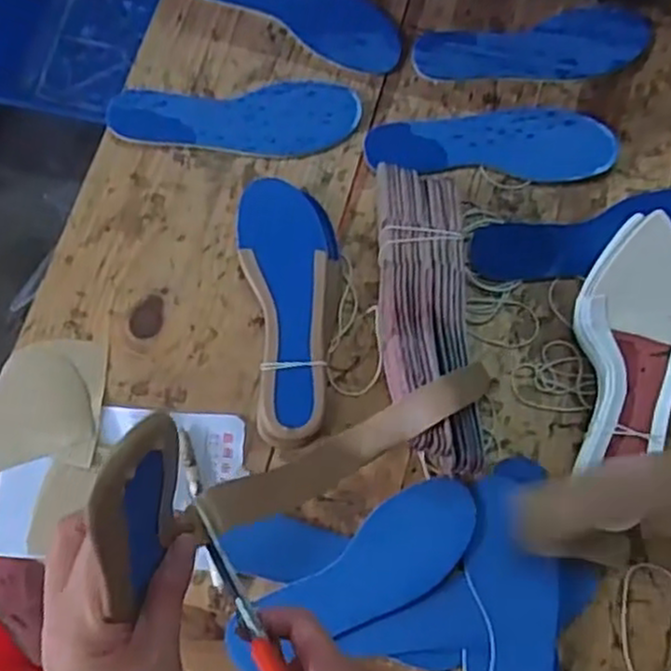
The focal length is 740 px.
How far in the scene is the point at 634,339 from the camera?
1.981ft

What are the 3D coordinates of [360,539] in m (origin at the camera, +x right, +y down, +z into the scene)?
(0.020, 0.169, 0.617)

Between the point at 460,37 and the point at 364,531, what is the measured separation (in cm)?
49.4

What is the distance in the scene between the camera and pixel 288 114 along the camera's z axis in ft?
2.356

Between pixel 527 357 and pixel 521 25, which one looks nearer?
pixel 527 357

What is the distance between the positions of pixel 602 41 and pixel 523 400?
0.381 m

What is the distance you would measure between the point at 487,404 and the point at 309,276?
7.59 inches

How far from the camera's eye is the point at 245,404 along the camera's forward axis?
0.648 meters

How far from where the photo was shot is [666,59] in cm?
75.0

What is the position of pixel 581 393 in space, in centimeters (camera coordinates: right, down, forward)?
(21.7, 5.1, 65.3)

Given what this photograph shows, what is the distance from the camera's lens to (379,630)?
59.6 cm

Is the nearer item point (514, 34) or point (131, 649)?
point (131, 649)

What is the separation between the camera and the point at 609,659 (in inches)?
23.72

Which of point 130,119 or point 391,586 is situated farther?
point 130,119

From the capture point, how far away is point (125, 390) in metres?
0.652

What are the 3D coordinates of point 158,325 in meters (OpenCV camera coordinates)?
(-0.159, -0.009, 0.668)

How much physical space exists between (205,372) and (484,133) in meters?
0.351

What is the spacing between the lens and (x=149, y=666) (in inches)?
13.79

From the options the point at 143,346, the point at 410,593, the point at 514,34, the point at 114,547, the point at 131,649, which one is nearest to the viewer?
the point at 114,547

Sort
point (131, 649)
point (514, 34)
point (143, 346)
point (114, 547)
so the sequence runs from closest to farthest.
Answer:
point (114, 547) → point (131, 649) → point (143, 346) → point (514, 34)

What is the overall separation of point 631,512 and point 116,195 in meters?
0.527

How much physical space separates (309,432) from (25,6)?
1319 millimetres

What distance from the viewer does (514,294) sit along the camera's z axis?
0.676 meters
